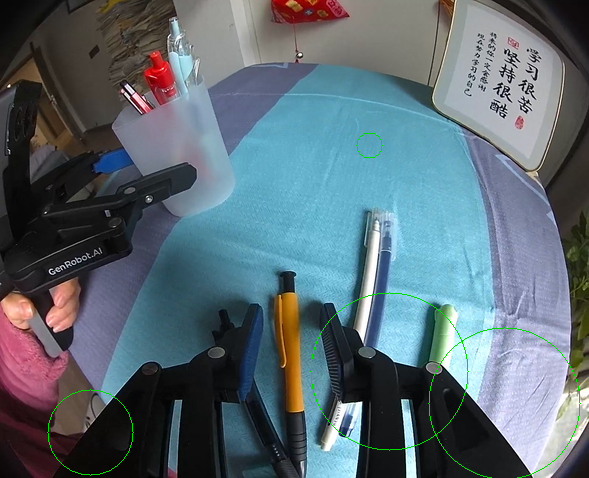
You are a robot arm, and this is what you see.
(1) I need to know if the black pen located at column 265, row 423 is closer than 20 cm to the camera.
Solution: Yes.
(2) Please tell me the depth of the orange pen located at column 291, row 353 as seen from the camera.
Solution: About 11.2 cm.
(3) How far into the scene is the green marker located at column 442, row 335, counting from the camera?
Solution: About 10.2 cm.
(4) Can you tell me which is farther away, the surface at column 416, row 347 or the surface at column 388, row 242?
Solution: The surface at column 388, row 242.
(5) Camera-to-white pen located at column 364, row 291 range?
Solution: About 12.4 cm.
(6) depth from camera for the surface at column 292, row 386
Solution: About 10.4 cm.
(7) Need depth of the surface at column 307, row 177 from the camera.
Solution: About 17.9 cm.
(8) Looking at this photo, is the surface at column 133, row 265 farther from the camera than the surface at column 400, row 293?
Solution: Yes.
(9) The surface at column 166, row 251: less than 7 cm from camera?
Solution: No.
